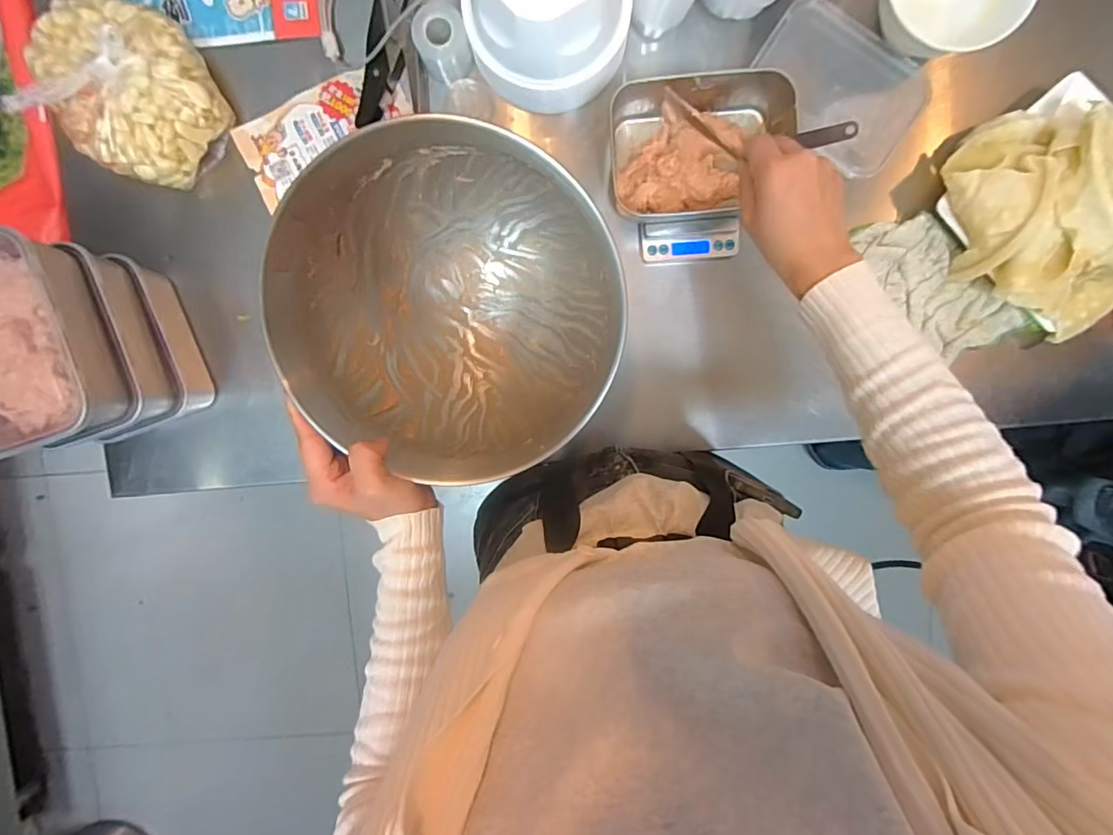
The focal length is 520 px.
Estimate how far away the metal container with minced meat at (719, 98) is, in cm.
53.5
